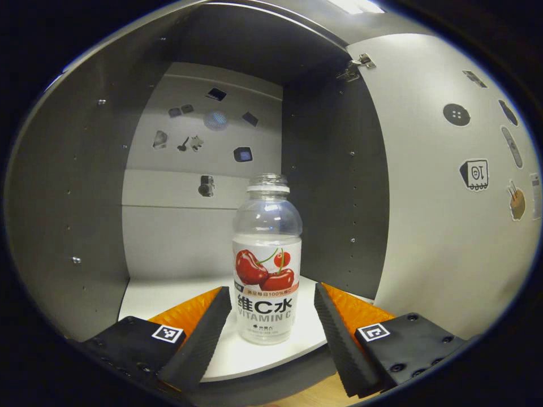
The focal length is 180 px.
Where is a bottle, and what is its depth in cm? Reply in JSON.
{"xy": [268, 222], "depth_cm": 14.8}
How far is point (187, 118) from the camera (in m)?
0.337
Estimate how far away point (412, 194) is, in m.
0.189
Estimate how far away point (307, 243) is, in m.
0.390
